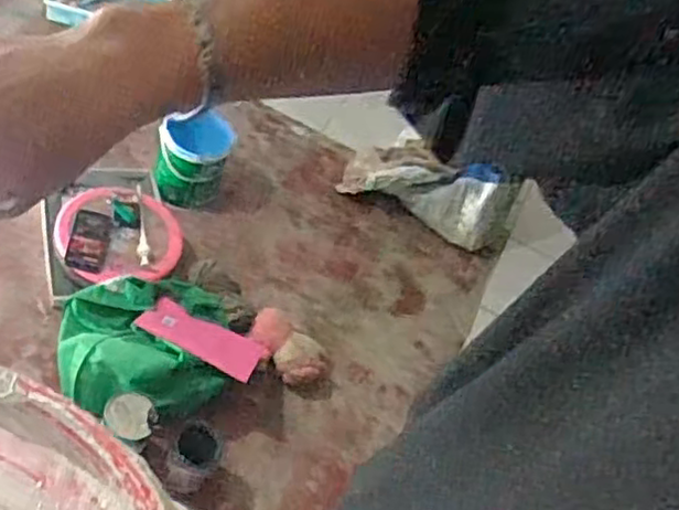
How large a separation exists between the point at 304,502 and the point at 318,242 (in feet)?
2.440

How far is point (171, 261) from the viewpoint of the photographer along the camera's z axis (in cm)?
167.5

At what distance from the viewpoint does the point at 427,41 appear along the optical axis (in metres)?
0.424

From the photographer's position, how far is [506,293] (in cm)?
198.0

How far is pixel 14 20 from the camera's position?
7.254ft

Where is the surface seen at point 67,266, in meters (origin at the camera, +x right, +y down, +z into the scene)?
(-0.587, 0.021, 1.554)

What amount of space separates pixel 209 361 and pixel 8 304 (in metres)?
0.460

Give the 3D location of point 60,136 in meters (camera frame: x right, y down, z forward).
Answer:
(-0.127, -0.055, 0.331)

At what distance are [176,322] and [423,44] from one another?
1.243 meters

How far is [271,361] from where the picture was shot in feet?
5.489

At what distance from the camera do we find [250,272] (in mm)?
1892

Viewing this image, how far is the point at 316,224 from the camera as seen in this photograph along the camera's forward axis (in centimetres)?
209.4

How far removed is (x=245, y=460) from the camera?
5.052 feet

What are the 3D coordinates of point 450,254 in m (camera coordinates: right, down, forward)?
(0.280, 0.009, 2.203)

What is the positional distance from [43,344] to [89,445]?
49.42 inches

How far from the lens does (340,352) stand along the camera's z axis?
178.9 cm
